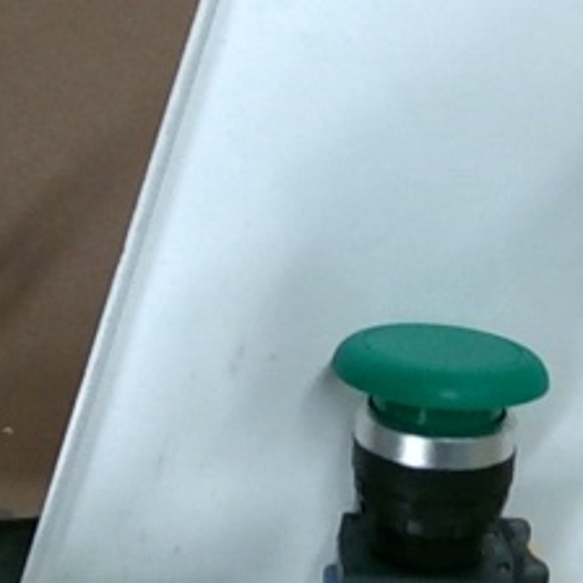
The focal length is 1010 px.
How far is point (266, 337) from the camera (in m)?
0.201
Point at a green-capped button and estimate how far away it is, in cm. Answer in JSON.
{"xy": [433, 381], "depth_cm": 18.1}
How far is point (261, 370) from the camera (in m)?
0.202
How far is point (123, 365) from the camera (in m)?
0.199
